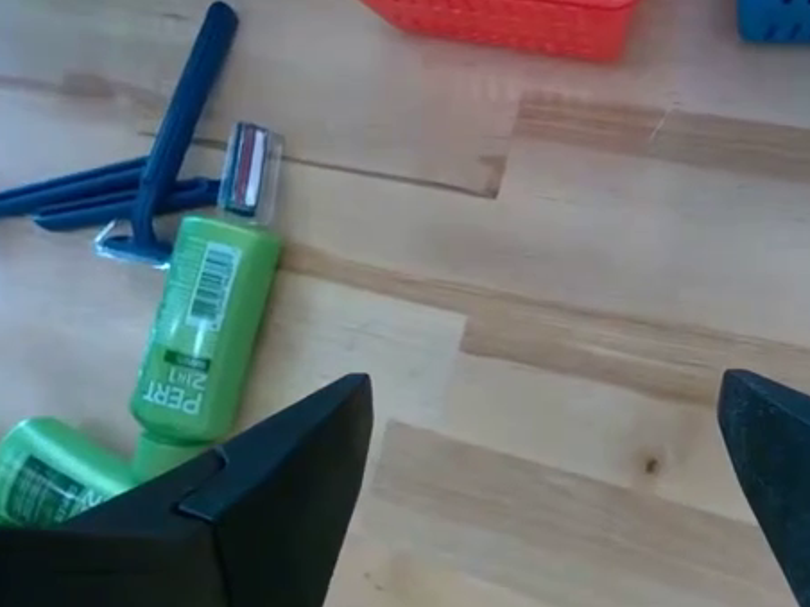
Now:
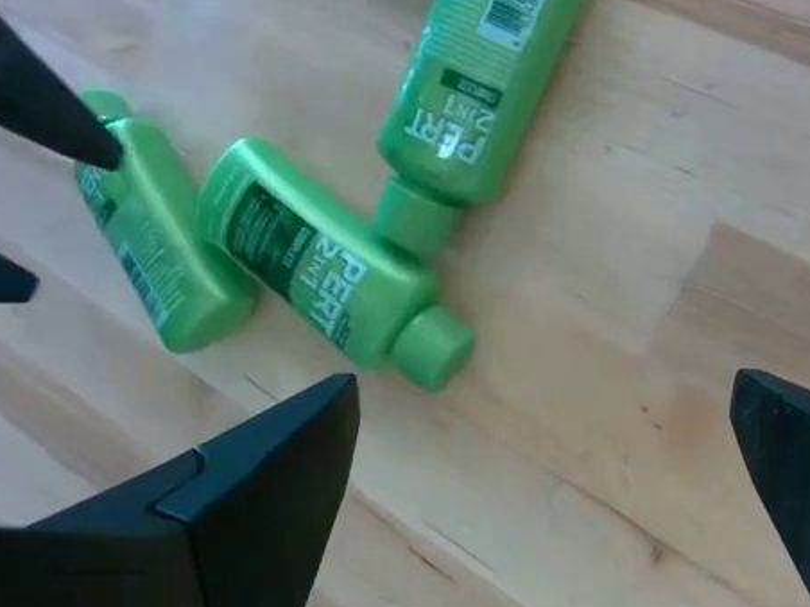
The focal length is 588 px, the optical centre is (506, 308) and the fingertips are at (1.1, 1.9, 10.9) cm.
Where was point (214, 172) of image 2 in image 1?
out of view
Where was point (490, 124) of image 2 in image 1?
[204, 383]
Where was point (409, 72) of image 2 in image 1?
[144, 355]
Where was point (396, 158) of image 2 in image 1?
[142, 418]
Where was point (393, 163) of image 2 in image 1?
[141, 422]
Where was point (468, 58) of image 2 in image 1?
[181, 341]
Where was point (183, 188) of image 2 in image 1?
out of view
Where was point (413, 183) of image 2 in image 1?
[156, 435]
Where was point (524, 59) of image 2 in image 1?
[224, 334]
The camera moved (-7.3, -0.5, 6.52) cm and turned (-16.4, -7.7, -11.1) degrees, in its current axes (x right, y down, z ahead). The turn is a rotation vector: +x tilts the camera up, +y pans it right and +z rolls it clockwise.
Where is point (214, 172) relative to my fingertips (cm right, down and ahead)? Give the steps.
In image 1: out of view, so can't triangulate
Depth ≈ 18.7 cm
Right of the camera = (x - centre x) × depth / focal length = (214 - 506) × 18.7 / 588 = -9.3 cm
Down from the camera = (y - centre y) × depth / focal length = (172 - 308) × 18.7 / 588 = -4.3 cm
From the fingertips = (right, down, depth) - fingertips = (-9.3, -4.3, 18.7) - (1.1, 1.9, 10.9) = (-10.4, -6.2, 7.8) cm
Would closing now pinch that exact spot? no
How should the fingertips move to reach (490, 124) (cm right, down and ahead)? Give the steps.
In image 1: (204, 383)
Lens distortion: small
Corrected for the turn = (204, 383) rotated by (16.4, 7.7, 11.1) degrees = (301, 165)
Disparity in x = 301 - 490 = -189 px
Pixels from centre = 301 - 506 = -205 px
Depth = (focal length × move right - pixels from centre × move ahead) / disparity = (588 × (-7.3) - (-205) × 6.52) / (-189) = (-4292.4 - (-1336.6)) / (-189) = -2955.8 / (-189) = 15.6 cm
Right of the camera = (x - centre x) × depth / focal length = (490 - 506) × 15.6 / 588 = -0.4 cm
Down from the camera = (y - centre y) × depth / focal length = (124 - 308) × 15.6 / 588 = -4.9 cm
From the fingertips = (right, down, depth) - fingertips = (-0.4, -4.9, 15.6) - (1.1, 1.9, 10.9) = (-1.5, -6.8, 4.7) cm
Would closing now pinch that exact spot? no
